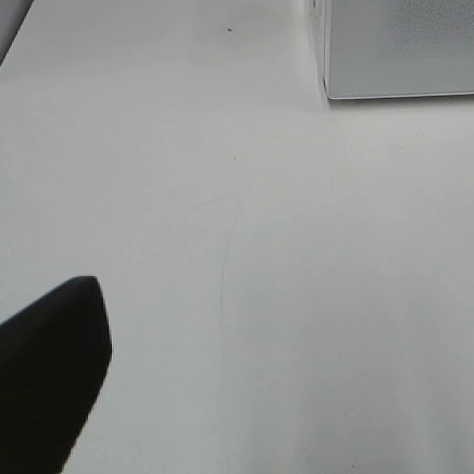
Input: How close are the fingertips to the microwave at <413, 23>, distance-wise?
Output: It's 40.8 cm.
